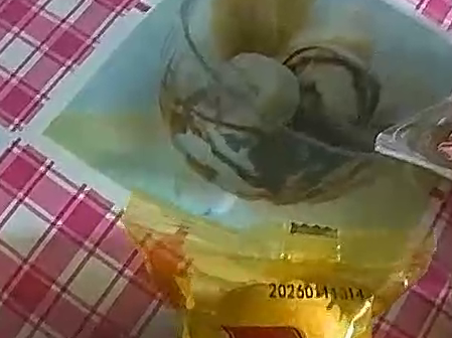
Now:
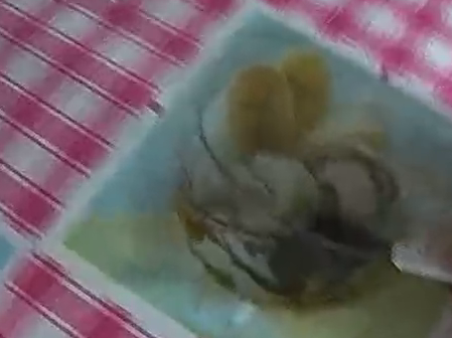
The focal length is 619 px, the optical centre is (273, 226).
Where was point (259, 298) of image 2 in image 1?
[240, 190]
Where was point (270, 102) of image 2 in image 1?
[254, 6]
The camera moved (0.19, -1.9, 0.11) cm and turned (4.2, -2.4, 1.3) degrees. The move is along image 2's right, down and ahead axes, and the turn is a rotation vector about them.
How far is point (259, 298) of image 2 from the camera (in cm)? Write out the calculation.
In image 1: (240, 190)
Lens distortion: small
Without the rotation = (240, 190) rotated by (-4.2, 2.4, -1.3) degrees = (266, 236)
Disparity in y = 236 - 298 = -62 px
Pixels from centre = 236 - 226 = 10 px
Depth = (focal length · move down - pixels from centre · move ahead) / disparity = (619 · (-1.9) - 10 · 0.11) / (-62) = (-1176.1 - 1.1) / (-62) = -1177.2 / (-62) = 19.0 cm
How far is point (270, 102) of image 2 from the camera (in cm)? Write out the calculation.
In image 1: (254, 6)
Lens distortion: too large to triangulate
Estimated depth ≈ 21.7 cm
